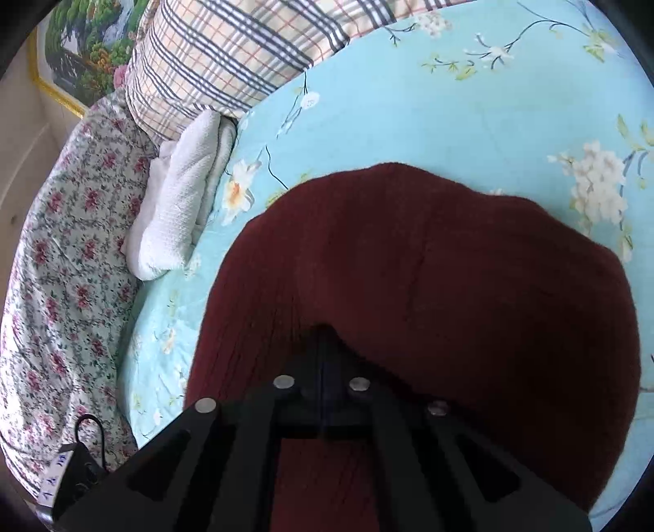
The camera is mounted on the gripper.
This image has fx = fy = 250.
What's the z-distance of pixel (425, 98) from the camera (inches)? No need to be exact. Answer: Somewhere near 7 in.
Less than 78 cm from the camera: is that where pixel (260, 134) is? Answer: yes
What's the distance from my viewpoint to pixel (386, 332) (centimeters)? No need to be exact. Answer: It's 10 cm away.
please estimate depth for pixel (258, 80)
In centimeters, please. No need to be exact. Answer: Pixel (258, 80) sits about 32 cm away.
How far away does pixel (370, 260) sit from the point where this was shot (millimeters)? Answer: Around 109 mm.
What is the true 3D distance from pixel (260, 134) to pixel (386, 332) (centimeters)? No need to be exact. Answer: That's roughly 36 cm.
